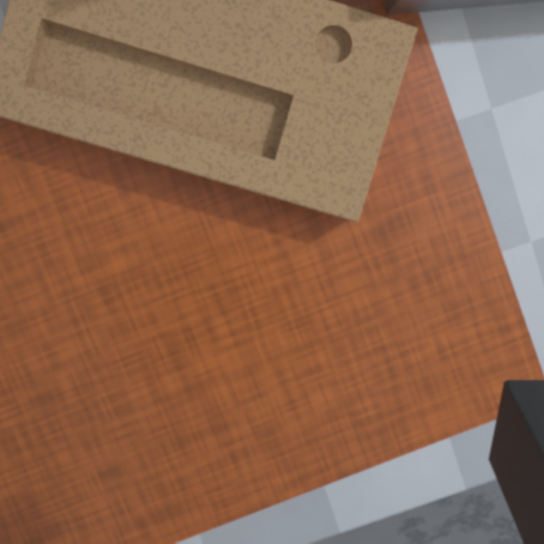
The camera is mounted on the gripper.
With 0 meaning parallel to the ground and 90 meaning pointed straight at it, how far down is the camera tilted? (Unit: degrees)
82 deg
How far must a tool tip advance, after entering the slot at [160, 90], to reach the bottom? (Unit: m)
0.008m
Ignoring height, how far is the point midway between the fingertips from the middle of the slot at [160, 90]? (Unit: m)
0.084m
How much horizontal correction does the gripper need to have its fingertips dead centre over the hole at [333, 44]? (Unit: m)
0.105m
